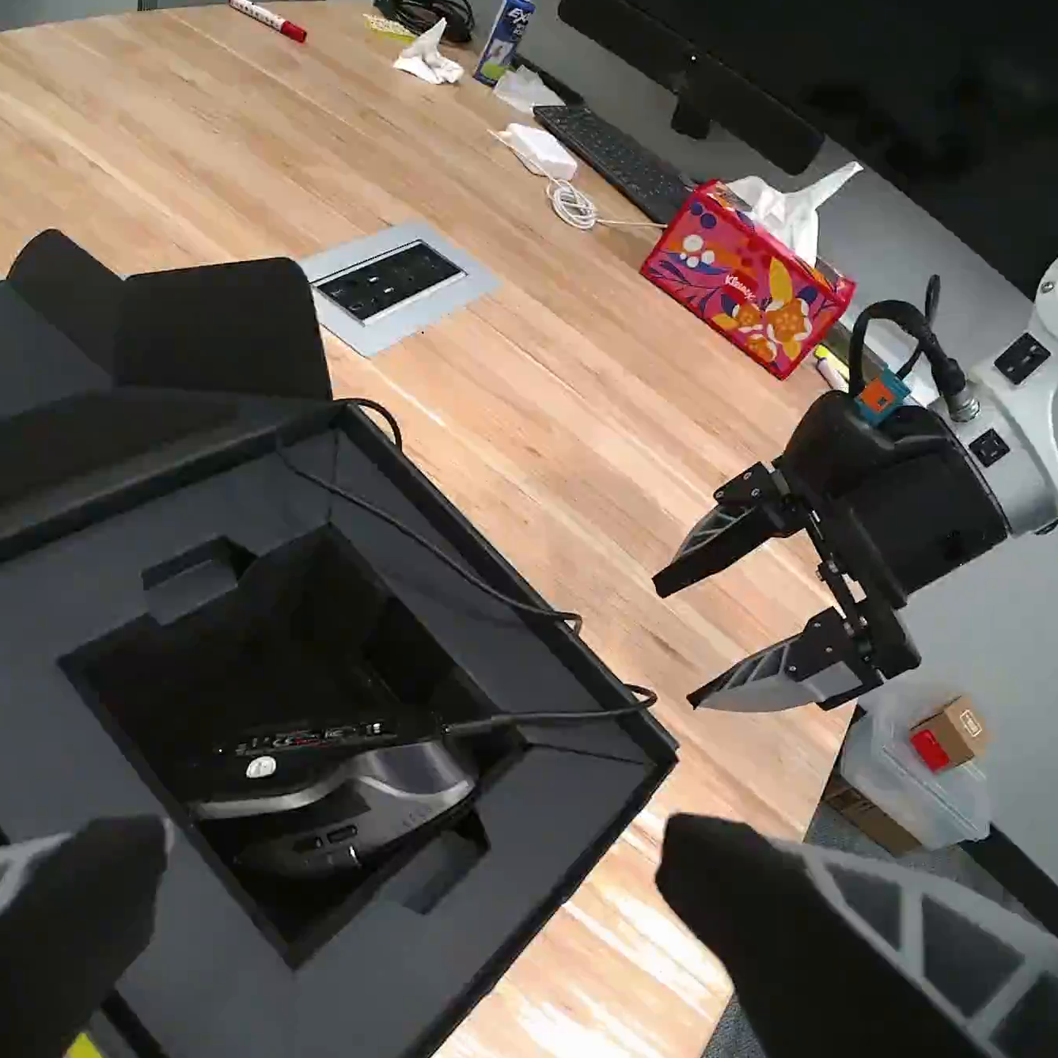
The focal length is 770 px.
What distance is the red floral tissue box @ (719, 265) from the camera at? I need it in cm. 88.0 cm
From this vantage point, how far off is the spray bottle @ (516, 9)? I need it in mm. 1065 mm
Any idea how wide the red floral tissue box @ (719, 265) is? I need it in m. 0.122 m
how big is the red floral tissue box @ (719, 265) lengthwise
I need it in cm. 22.4 cm
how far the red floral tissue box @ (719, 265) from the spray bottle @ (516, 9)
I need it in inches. 22.9 in
